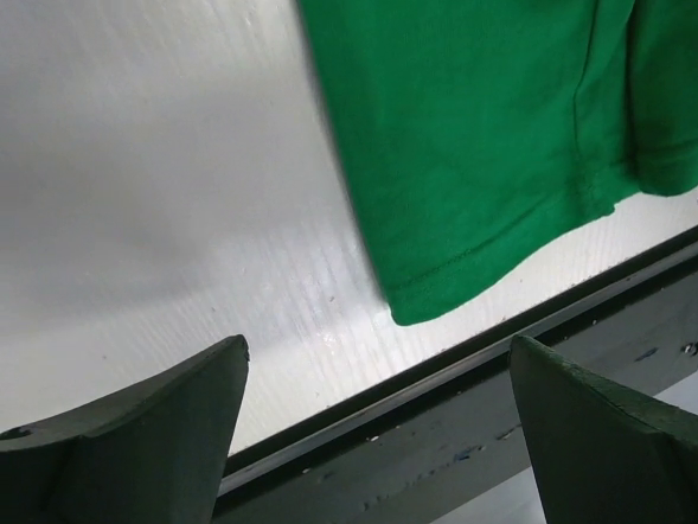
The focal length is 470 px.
teleop check: sideways distance from claw to the green cloth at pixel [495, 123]?
=> Roughly 4.7 cm to the right.
